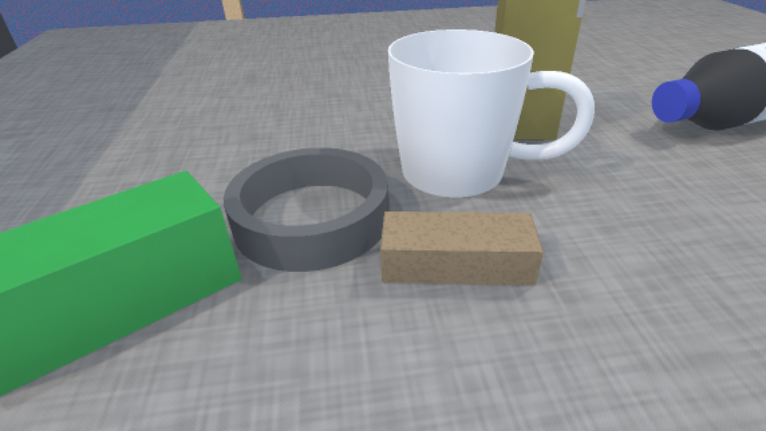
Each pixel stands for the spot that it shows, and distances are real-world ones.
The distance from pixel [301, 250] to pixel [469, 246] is 3 inches.
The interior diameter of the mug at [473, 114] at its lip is 3 inches.
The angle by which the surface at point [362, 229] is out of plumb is 0°.
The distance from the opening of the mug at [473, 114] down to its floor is 3 inches.
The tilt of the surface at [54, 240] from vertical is 90°.
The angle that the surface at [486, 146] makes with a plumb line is 6°.
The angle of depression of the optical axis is 36°.
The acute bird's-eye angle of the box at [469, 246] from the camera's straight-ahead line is 85°.
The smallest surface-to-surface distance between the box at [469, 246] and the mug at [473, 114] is 2 inches.
